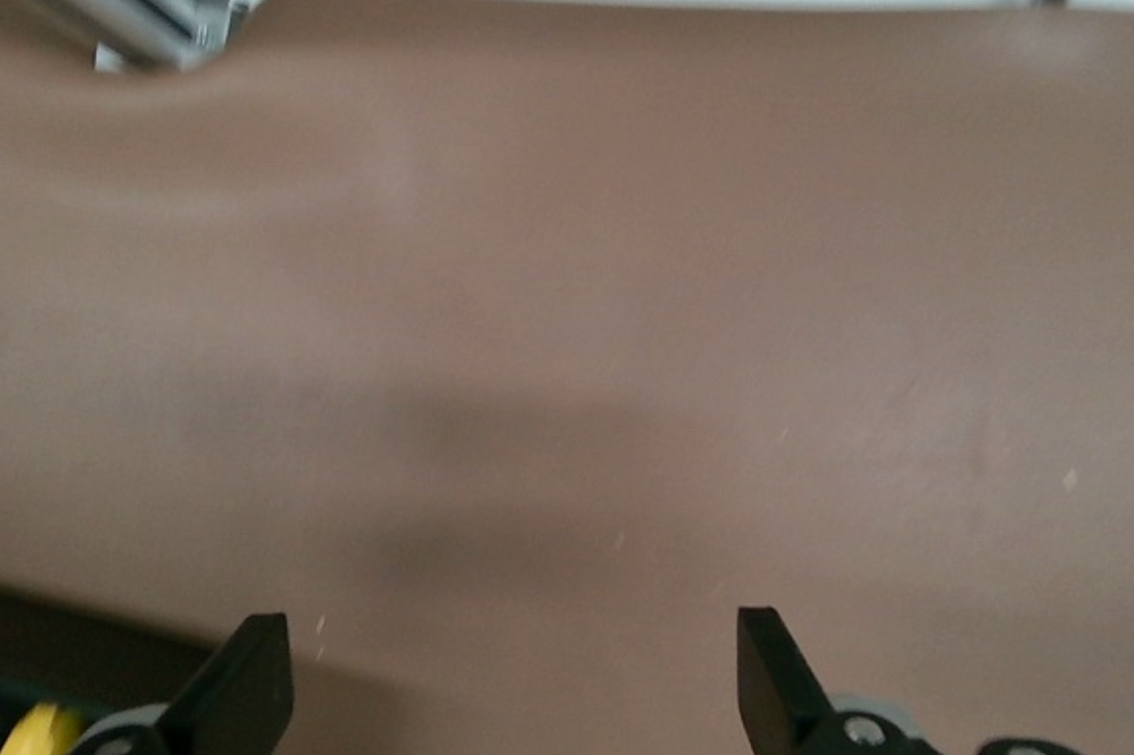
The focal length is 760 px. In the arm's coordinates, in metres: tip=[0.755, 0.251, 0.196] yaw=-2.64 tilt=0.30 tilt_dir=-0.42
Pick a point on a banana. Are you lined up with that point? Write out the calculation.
Banana: pixel (30, 746)
Where the gripper would land: (615, 526)
Error right in the image ≈ -0.264 m
Error up in the image ≈ -0.095 m
Image right, in the arm's axes = (cos(yaw), sin(yaw)) = (cos(-2.64), sin(-2.64)) = (-0.877, -0.481)
Image up, in the arm's axes = (-sin(yaw), cos(yaw)) = (0.481, -0.877)
Move = error right · image right + error up · image up = -0.264 · (-0.877, -0.481) + (-0.095) · (0.481, -0.877) = (0.186, 0.210) m
New position = tip + move = (0.755, 0.251) + (0.186, 0.210) = (0.941, 0.461) m
Length of the move = √(0.186² + 0.210²) = 0.281 m
Lined up (within 0.02 m)? 0.281 ≥ 0.02, so no
